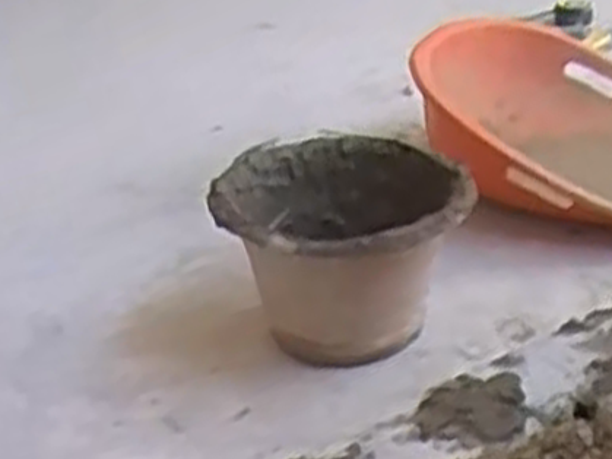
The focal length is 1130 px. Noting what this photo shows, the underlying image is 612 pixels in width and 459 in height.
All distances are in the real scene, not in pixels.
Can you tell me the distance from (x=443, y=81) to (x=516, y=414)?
783 mm

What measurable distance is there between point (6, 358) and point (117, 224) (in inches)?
12.67

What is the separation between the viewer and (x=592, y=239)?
1.251m

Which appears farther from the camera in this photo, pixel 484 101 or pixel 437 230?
pixel 484 101

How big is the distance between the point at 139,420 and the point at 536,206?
504 millimetres

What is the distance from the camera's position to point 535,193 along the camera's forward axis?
4.123ft

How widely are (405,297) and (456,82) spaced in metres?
0.510

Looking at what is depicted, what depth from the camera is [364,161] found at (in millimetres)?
1188

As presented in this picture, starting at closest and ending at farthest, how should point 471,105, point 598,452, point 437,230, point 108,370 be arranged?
point 598,452 → point 437,230 → point 108,370 → point 471,105

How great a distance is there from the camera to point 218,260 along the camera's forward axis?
50.39 inches

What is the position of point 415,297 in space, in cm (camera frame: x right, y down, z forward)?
(10.2, 6.3, 105.3)

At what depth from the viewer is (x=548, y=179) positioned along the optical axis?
49.82 inches

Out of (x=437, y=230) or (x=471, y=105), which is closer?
(x=437, y=230)

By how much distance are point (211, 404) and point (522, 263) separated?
0.397m

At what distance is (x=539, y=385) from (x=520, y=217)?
0.518 m

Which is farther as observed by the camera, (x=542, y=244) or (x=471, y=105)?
(x=471, y=105)

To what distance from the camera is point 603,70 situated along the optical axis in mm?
1556

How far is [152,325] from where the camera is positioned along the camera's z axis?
118.2 cm

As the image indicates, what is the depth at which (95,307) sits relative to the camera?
4.044 ft

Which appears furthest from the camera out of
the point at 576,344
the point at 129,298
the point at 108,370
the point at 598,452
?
the point at 129,298

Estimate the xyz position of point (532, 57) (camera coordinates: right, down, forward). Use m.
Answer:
(0.307, -0.233, 1.525)

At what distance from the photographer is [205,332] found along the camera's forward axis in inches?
44.81

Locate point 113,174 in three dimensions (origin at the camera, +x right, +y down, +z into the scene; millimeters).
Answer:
(-259, -73, 1528)
